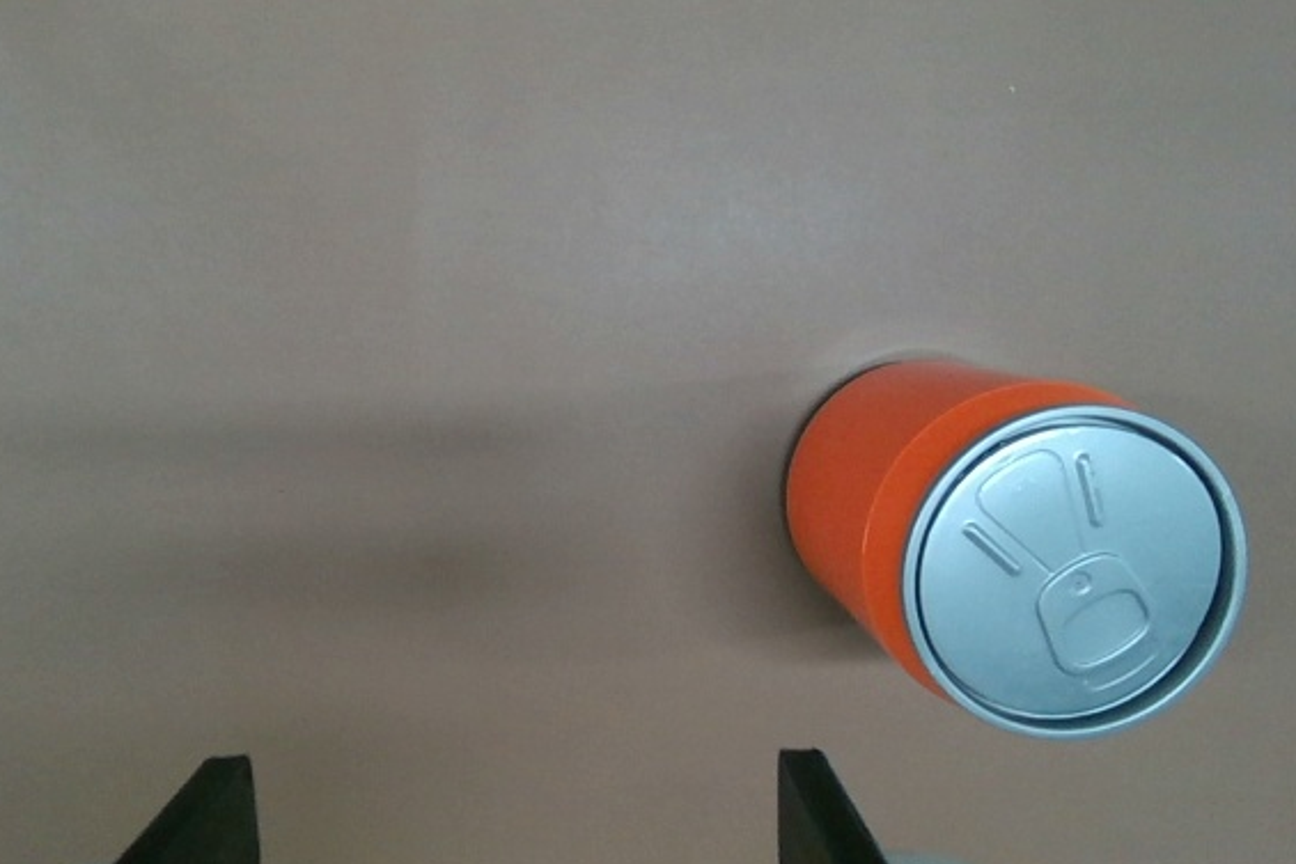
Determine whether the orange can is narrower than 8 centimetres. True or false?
False
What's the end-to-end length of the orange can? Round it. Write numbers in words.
Twenty-five centimetres
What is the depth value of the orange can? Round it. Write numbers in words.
Forty-two centimetres
